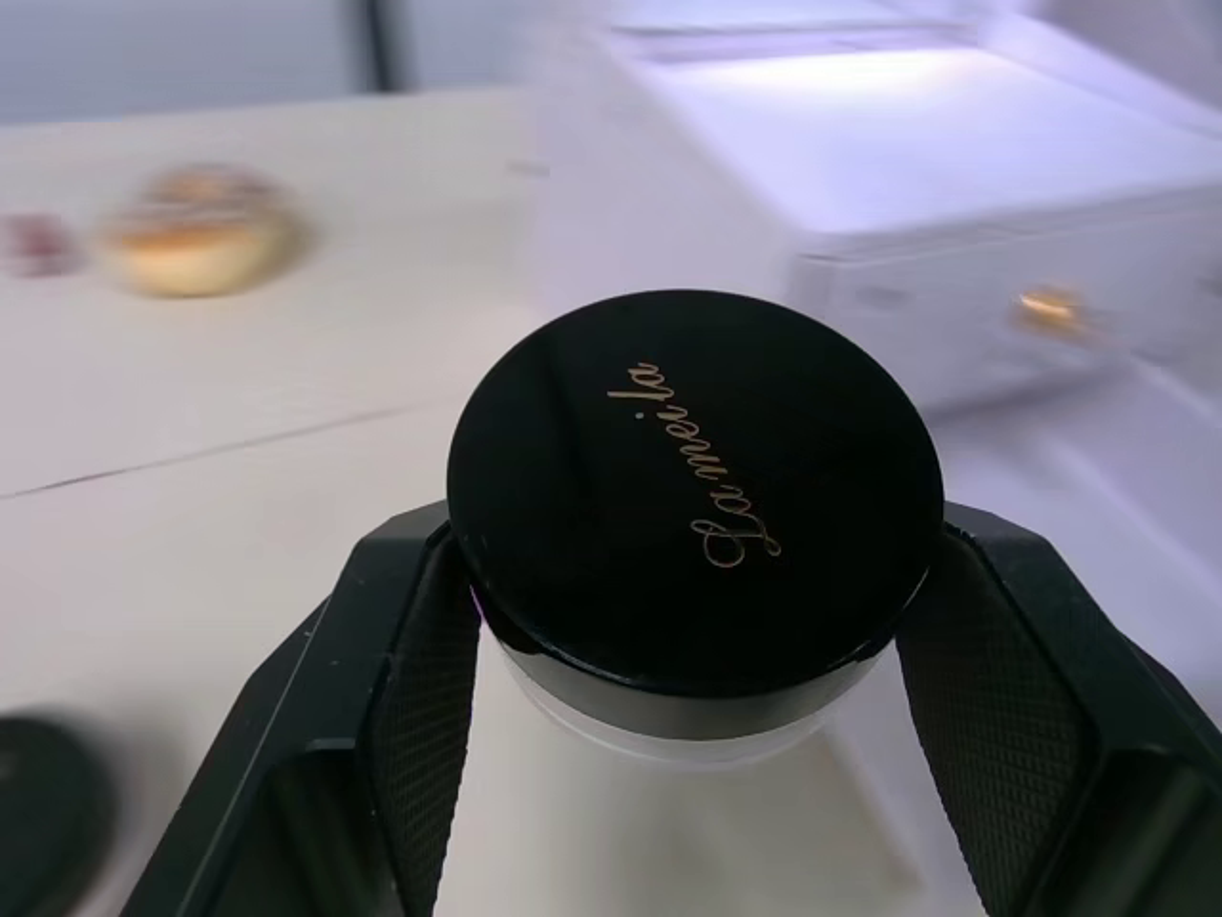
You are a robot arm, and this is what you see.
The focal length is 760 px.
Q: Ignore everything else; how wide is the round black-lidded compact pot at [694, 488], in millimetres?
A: My estimate is 50mm.
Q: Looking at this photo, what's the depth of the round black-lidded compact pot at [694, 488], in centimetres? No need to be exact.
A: 8cm from the camera.
